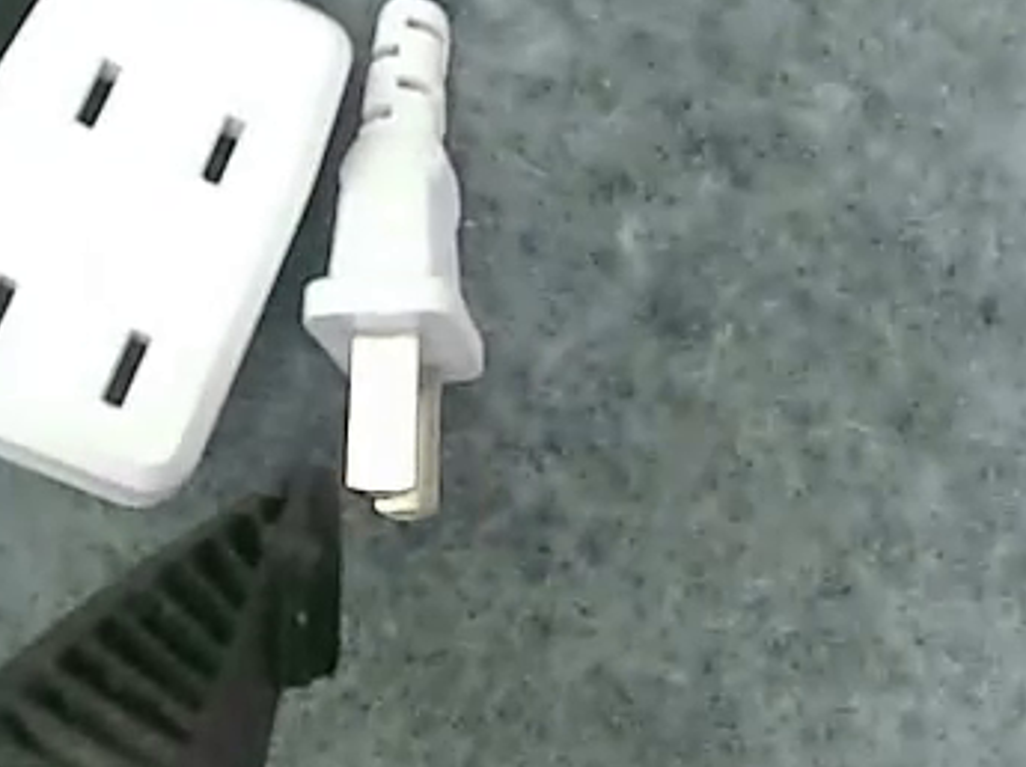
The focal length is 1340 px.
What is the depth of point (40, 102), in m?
0.118
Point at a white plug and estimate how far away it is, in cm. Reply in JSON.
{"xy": [382, 313], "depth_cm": 12.2}
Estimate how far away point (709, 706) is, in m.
0.144
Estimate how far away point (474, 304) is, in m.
0.144
